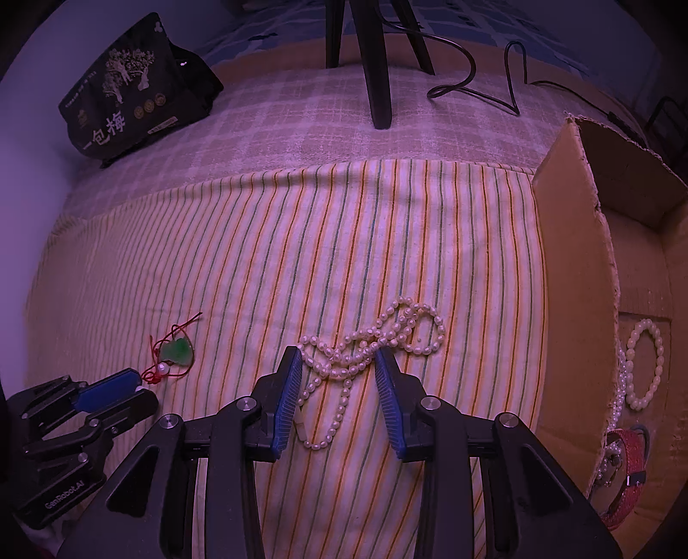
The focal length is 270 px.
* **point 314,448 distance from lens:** 11 centimetres
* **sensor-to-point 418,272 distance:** 13 centimetres
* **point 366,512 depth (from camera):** 10 centimetres
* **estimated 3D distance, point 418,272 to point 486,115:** 16 centimetres
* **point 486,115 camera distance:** 16 centimetres
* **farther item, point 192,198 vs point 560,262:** point 192,198
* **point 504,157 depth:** 14 centimetres
